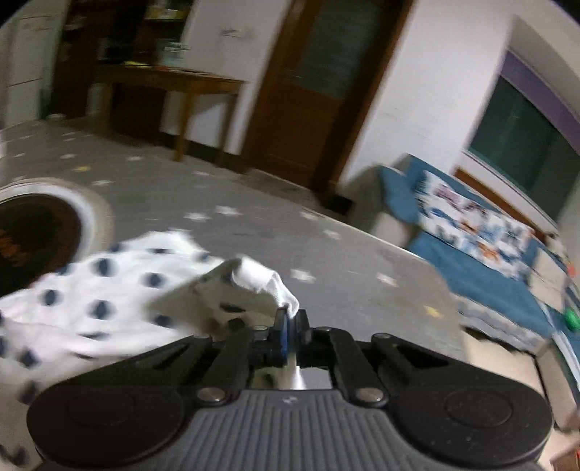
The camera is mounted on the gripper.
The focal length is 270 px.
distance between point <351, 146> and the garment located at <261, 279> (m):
1.85
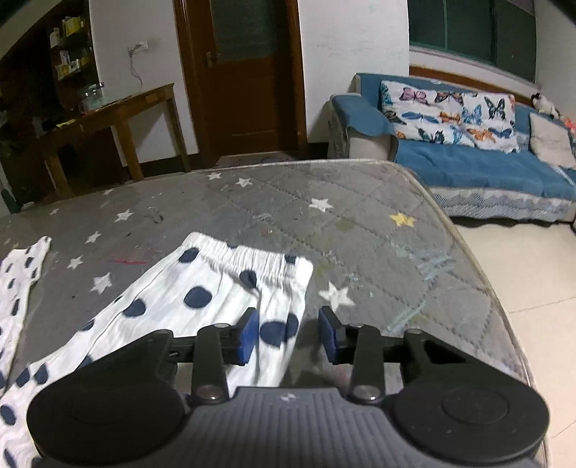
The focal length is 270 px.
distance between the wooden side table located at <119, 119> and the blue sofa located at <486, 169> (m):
1.90
